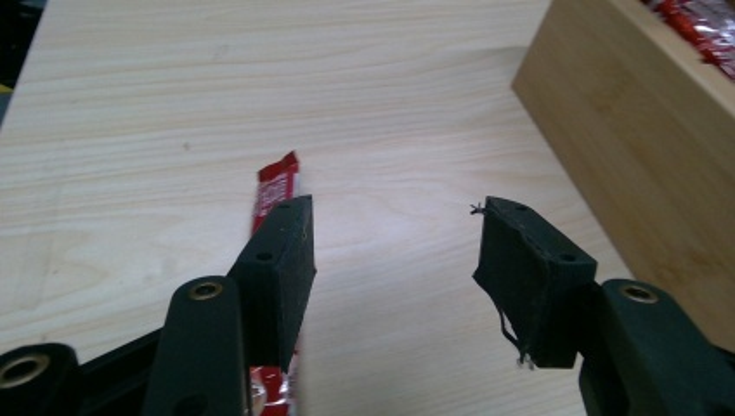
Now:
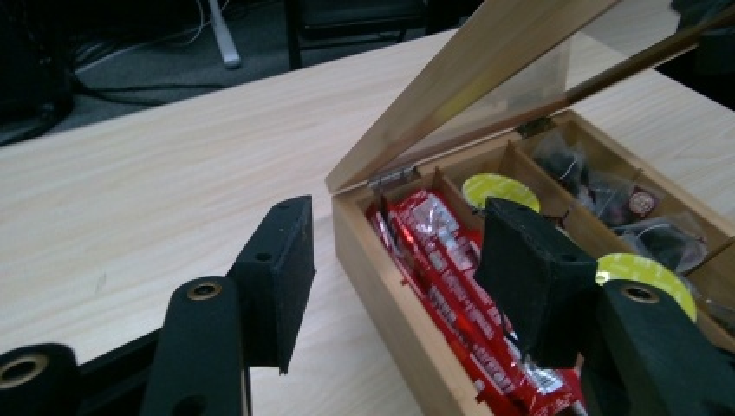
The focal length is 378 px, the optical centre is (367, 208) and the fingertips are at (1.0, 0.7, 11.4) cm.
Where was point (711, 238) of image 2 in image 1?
out of view
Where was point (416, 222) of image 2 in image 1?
[696, 16]
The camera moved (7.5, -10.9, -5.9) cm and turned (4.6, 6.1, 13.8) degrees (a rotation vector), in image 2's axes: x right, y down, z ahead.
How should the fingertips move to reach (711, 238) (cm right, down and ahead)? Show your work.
Match in image 1: out of view, so can't triangulate
Depth by eye: about 25.2 cm
Right of the camera: about 23.2 cm
Down from the camera: about 2.0 cm
From the fingertips = (right, down, depth) - fingertips = (23.2, 2.0, 25.2) - (1.0, 0.7, 11.4) = (22.2, 1.3, 13.8) cm
Would the fingertips close on that exact spot? no
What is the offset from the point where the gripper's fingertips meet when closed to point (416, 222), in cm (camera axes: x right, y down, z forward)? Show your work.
Match in image 1: (696, 16)
Lens distortion: small
Without the rotation = (696, 16) rotated by (-4.6, -6.1, -13.8) degrees = (576, 5)
Disparity in y = 5 - 222 = -217 px
Pixels from centre = 5 - 208 = -203 px
Depth = (focal length * move down - pixels from centre * move ahead) / disparity = (378 * (-10.9) - (-203) * (-5.9)) / (-217) = (-4120.2 - 1197.7) / (-217) = -5317.9 / (-217) = 24.5 cm
Right of the camera = (x - centre x) * depth / focal length = (416 - 367) * 24.5 / 378 = 3.2 cm
Down from the camera = (y - centre y) * depth / focal length = (222 - 208) * 24.5 / 378 = 0.9 cm
From the fingertips = (right, down, depth) - fingertips = (3.2, 0.9, 24.5) - (1.0, 0.7, 11.4) = (2.2, 0.2, 13.1) cm
Would the fingertips close on that exact spot? no
